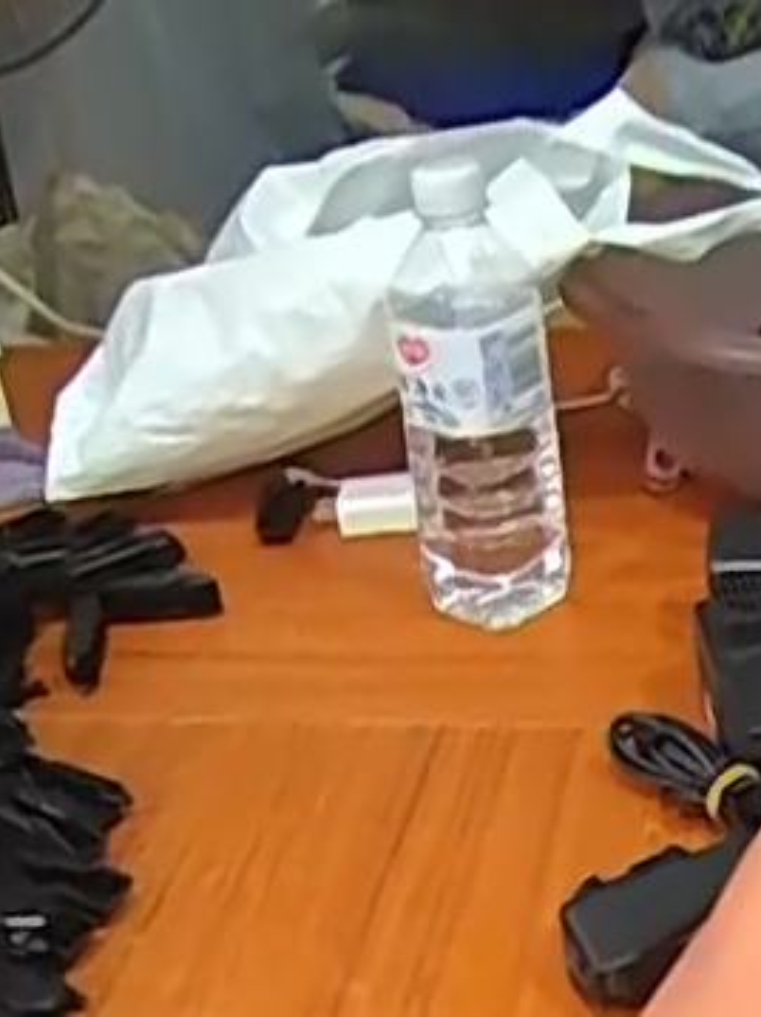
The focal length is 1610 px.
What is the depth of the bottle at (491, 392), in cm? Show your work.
Endpoints: (446, 161), (506, 629)
Real size ≈ 21.9 cm
Size in the image = √((506 - 446)² + (629 - 161)²) = 472 px
Distance = focal length · real size / size in the image = 1610 · 21.9 / 472 = 74.7 cm
